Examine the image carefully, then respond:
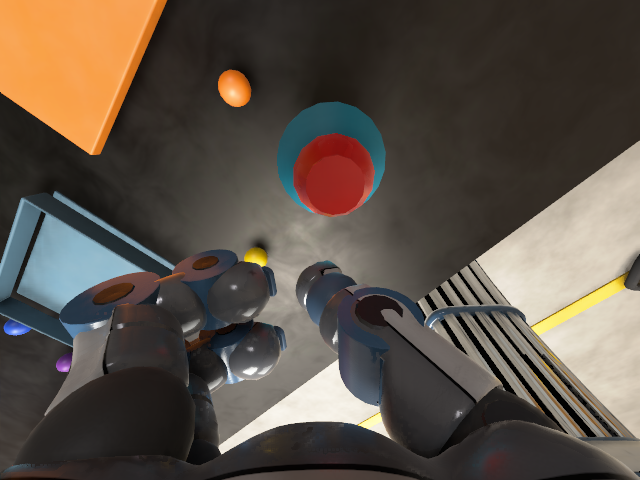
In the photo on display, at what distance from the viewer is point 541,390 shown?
50.1 cm

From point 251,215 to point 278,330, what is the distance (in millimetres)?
235

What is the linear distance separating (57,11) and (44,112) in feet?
0.29

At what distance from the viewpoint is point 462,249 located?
32.4 centimetres

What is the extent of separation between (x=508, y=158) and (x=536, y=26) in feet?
0.40

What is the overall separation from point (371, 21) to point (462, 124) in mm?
142

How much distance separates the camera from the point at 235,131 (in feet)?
0.87

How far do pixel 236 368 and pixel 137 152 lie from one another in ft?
1.01

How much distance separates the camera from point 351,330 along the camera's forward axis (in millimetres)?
66

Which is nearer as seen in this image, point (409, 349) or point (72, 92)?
point (409, 349)

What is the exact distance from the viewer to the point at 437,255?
12.93 inches

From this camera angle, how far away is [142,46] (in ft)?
0.68

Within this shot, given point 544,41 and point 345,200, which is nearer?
point 345,200

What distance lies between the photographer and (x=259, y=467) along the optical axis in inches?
1.10

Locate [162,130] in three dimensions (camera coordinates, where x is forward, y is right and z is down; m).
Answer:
(0.265, -0.182, -0.127)

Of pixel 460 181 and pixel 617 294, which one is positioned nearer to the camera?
pixel 460 181

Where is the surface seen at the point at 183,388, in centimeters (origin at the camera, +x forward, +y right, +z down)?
(4.8, -2.9, 3.1)

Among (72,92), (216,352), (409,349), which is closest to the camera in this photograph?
(409,349)

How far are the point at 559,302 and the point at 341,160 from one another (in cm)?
198.9

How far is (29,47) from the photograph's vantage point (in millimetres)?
204

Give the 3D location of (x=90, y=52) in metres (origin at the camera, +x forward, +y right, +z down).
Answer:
(0.205, -0.205, -0.168)

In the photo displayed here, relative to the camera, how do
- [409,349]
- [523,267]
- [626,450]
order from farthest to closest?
[523,267] → [626,450] → [409,349]

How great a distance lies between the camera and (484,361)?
570 millimetres
